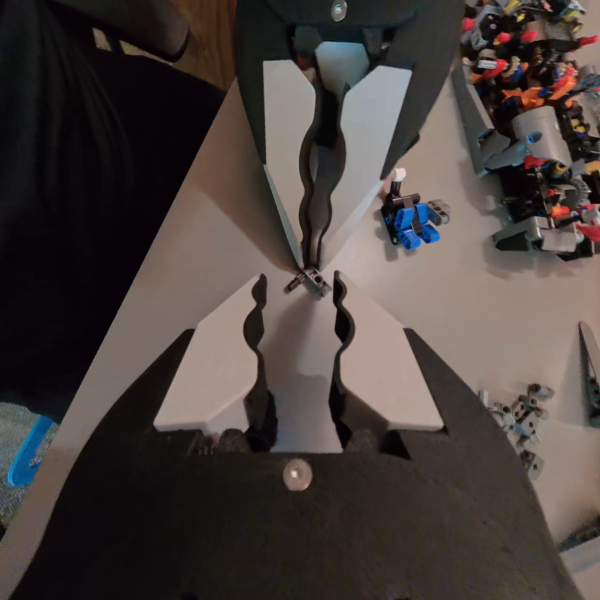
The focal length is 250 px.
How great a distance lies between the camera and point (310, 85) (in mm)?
111

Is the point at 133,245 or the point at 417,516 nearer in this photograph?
the point at 417,516

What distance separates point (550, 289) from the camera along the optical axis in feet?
0.729

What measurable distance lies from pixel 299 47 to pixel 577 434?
33.1 cm

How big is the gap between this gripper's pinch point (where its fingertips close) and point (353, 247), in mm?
53

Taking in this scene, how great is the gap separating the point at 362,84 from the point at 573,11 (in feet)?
0.898

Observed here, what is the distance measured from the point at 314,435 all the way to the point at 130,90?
13.01 inches

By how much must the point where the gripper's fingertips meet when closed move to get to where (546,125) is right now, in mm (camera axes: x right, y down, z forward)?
(174, -108, 25)

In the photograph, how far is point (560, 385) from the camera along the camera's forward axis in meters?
0.210

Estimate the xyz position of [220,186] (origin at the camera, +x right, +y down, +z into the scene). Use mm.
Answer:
(-52, -74, 164)

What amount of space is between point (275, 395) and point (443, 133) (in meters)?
0.253

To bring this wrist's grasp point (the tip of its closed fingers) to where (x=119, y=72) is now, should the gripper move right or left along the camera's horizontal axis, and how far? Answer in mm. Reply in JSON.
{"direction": "left", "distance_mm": 170}

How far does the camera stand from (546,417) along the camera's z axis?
18.9 cm

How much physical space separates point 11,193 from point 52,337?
99 millimetres

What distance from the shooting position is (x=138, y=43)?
0.314 metres

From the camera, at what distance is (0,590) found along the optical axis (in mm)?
113

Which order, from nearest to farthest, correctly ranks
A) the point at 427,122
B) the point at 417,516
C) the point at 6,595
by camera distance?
the point at 417,516 < the point at 6,595 < the point at 427,122

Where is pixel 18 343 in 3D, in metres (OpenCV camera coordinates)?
(-0.183, 0.029, 0.164)

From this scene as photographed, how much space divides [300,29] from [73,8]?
400mm

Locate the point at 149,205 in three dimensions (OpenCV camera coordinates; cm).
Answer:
(-12.9, -8.1, 21.7)

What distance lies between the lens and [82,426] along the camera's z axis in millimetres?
129

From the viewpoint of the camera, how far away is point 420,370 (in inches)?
3.02

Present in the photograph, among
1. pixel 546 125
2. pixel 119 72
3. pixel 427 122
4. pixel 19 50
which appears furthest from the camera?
pixel 119 72

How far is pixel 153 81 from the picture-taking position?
9.91 inches

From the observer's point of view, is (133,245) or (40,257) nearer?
(40,257)

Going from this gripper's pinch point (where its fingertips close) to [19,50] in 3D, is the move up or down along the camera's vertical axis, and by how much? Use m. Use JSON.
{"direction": "up", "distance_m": 0.119}

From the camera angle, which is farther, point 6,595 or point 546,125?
point 546,125
